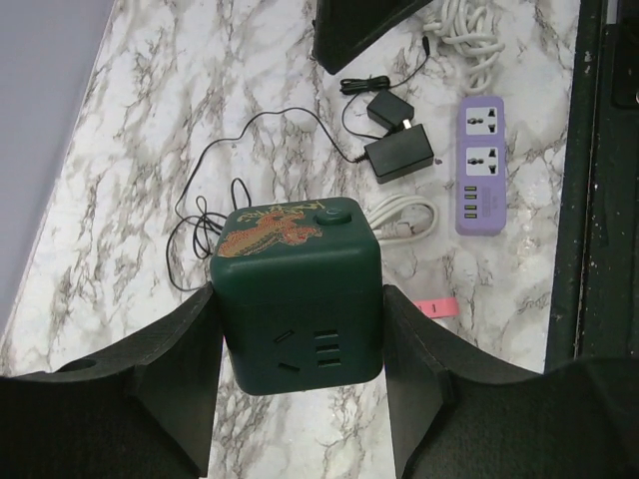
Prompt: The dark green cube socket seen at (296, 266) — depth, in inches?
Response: 4.8 in

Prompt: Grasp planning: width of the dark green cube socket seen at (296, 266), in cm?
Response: 5.3 cm

